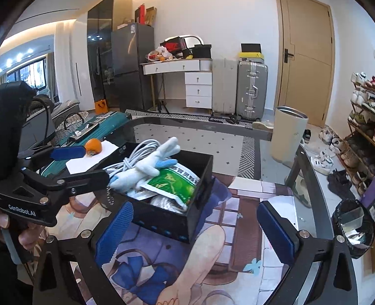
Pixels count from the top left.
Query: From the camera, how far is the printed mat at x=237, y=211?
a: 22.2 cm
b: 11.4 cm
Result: a
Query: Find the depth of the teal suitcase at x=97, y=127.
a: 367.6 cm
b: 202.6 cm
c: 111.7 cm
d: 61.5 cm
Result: d
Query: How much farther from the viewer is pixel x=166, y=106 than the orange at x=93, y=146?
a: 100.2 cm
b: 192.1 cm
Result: b
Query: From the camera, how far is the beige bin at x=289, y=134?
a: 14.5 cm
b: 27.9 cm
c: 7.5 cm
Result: b
